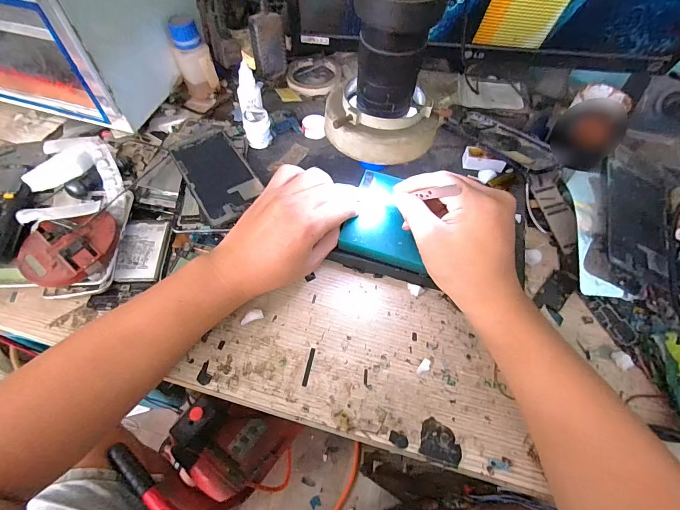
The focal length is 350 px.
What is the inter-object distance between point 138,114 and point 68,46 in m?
0.110

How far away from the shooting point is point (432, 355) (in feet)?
1.128

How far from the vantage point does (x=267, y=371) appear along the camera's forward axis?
32.9cm

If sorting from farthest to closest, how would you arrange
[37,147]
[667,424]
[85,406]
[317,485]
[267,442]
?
1. [317,485]
2. [267,442]
3. [37,147]
4. [667,424]
5. [85,406]

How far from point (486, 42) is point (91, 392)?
0.581m

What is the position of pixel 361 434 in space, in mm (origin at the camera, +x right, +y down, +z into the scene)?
(18, 156, 305)

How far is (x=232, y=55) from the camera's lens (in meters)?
0.481

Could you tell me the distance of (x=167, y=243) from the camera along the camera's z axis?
15.38 inches

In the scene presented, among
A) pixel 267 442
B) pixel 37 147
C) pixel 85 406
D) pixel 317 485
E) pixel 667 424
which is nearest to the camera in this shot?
pixel 85 406

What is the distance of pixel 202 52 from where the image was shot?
48.8 centimetres

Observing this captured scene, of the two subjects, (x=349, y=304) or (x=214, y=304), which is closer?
(x=214, y=304)

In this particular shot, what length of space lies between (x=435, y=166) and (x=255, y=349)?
0.309 meters

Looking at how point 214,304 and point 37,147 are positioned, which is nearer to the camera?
point 214,304

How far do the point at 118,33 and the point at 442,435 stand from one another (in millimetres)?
552

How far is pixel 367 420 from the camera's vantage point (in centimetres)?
31.1

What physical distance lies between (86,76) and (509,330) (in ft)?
1.644

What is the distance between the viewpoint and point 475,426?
1.025 ft

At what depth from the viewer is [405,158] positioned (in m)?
0.283

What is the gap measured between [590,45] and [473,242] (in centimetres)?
38.1

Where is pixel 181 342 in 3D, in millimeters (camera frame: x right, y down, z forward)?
(-142, 79, 307)

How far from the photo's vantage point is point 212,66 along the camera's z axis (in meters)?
0.509

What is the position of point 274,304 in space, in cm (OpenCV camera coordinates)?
(-7.0, 5.2, 36.6)

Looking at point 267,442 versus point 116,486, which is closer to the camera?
point 116,486
